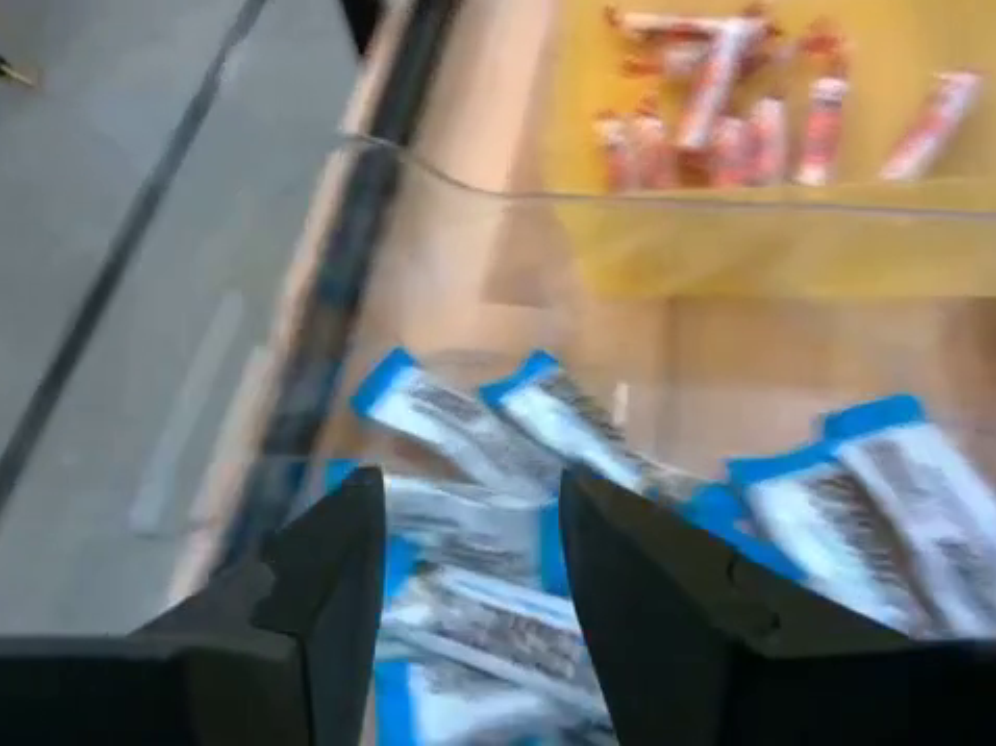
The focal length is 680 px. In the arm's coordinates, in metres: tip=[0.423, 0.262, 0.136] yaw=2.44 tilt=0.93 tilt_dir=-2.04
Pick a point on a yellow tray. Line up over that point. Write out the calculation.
Yellow tray: at (965, 234)
Where the gripper would land: (555, 625)
Gap right in the image ≈ 0.139 m
Gap up in the image ≈ 0.105 m
Image right, in the arm's axes = (cos(yaw), sin(yaw)) = (cos(2.44), sin(2.44)) = (-0.764, 0.645)
Image up, in the arm's axes = (-sin(yaw), cos(yaw)) = (-0.645, -0.764)
Move = gap right × image right + gap up × image up = 0.139 × (-0.764, 0.645) + 0.105 × (-0.645, -0.764) = (-0.174, 0.009) m
Goal = tip + move = (0.423, 0.262) + (-0.174, 0.009) = (0.249, 0.271) m
Length of the move = √((-0.174)² + 0.009²) = 0.174 m
Lined up before the move (within 0.02 m)? 0.174 ≥ 0.02, so no
